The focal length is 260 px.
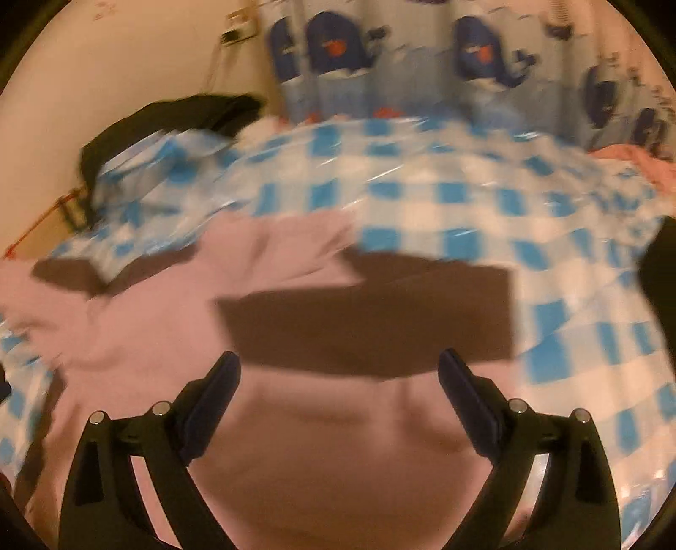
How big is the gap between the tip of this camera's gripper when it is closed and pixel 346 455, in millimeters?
81

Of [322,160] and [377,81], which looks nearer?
[322,160]

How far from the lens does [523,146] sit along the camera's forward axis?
0.407 m

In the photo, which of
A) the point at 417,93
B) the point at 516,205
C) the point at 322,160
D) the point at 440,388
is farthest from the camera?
the point at 417,93

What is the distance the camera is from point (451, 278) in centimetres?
25.2

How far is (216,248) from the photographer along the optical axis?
0.313 meters

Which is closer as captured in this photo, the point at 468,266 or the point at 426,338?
the point at 426,338

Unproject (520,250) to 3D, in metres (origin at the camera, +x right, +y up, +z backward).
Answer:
(0.256, 0.047, -0.295)

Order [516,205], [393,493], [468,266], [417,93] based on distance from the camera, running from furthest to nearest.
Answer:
[417,93], [516,205], [468,266], [393,493]

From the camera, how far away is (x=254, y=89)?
0.783 metres

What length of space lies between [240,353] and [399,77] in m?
0.810

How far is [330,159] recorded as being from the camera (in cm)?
45.4

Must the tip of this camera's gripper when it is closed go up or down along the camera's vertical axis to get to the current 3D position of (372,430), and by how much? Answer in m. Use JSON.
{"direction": "down", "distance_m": 0.065}

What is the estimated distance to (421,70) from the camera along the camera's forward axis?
0.535 m

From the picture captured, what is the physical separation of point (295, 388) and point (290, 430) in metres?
0.035

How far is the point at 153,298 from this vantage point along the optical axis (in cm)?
27.2

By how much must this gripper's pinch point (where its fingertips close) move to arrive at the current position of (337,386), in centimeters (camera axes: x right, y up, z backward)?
(-0.2, -4.1, -5.5)

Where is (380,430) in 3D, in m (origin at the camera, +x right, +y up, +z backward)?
(0.029, -0.101, -0.157)

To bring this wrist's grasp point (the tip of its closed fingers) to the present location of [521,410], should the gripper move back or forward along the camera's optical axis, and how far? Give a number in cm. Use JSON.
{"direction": "back", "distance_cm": 6.5}

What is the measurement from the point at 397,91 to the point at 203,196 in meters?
0.626

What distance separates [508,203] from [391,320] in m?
0.316

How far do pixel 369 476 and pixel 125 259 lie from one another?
0.546m

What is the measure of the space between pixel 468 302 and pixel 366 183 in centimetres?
28.1

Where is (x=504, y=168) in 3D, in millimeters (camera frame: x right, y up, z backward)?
(317, 220, -384)

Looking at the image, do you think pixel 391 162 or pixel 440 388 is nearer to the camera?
pixel 440 388

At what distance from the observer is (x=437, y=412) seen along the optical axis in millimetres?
159

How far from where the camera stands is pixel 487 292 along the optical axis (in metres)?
0.235
